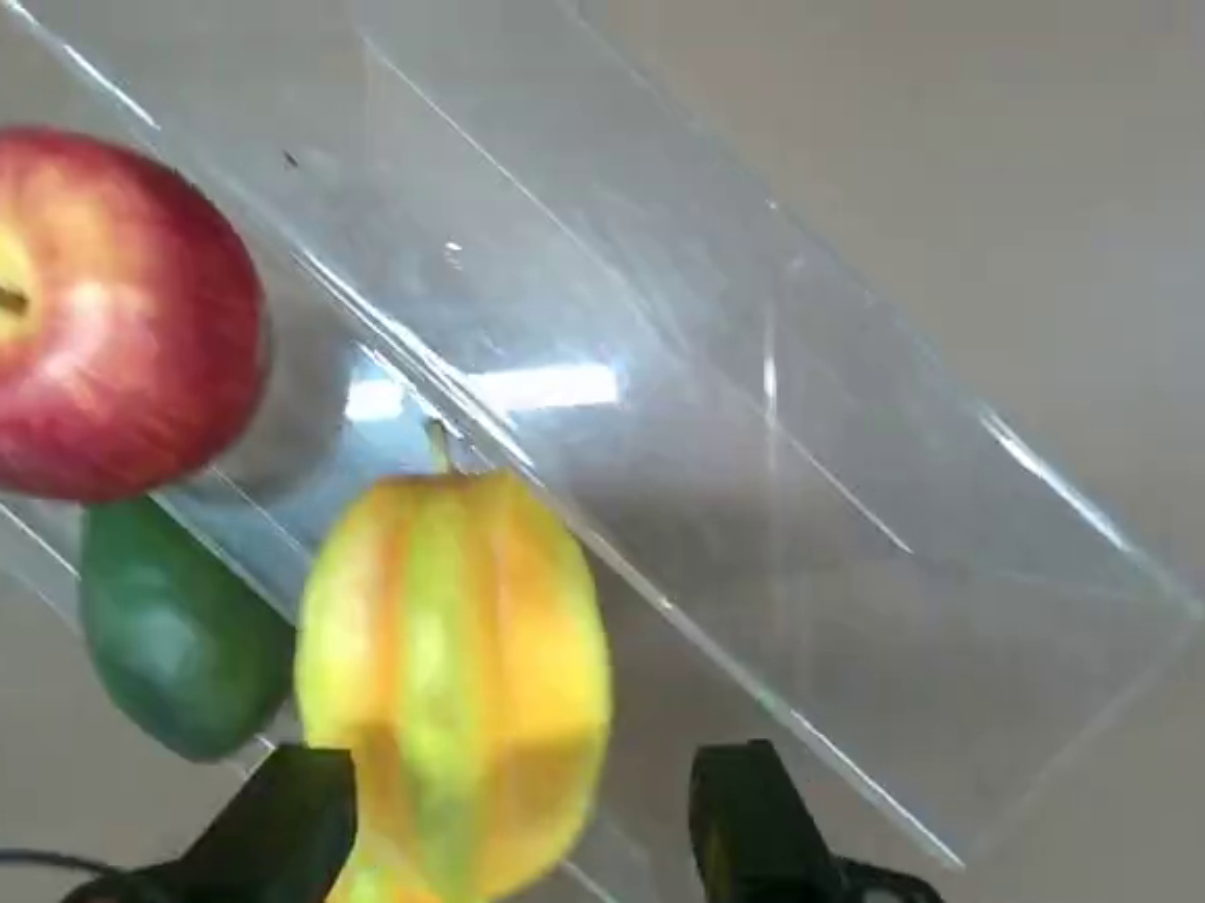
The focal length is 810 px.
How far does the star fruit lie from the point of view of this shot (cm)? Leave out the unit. 17
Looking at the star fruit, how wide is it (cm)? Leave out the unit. 7
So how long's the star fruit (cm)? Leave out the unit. 10
